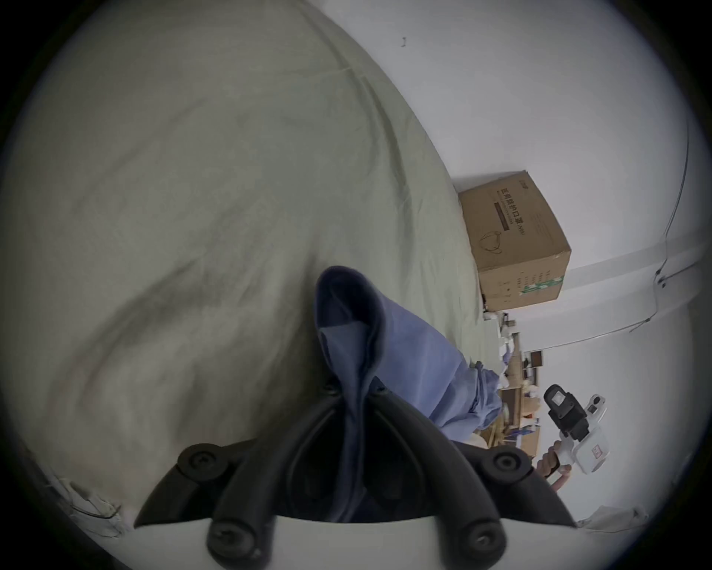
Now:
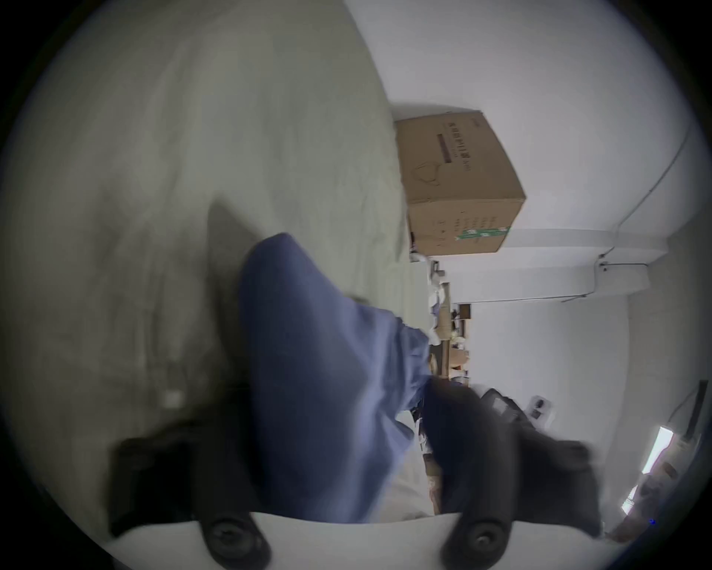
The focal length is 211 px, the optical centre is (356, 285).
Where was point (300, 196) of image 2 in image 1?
[442, 311]
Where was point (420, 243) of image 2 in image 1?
[490, 302]
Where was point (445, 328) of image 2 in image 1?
[517, 376]
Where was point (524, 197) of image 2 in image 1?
[570, 250]
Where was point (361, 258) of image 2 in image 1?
[458, 329]
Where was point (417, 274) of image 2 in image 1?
[489, 330]
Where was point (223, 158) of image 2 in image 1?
[430, 308]
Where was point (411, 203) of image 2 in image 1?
[481, 271]
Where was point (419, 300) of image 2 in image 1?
[492, 353]
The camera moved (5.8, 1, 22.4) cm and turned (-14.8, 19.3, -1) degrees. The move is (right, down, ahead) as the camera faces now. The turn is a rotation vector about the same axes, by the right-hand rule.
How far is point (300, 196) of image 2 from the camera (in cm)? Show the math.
Same point in image 1: (442, 311)
Lens distortion: too large to triangulate
Estimated depth ≈ 12.0 cm
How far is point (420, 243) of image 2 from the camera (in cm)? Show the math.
Same point in image 1: (490, 302)
Lens distortion: too large to triangulate
Estimated depth ≈ 104.6 cm
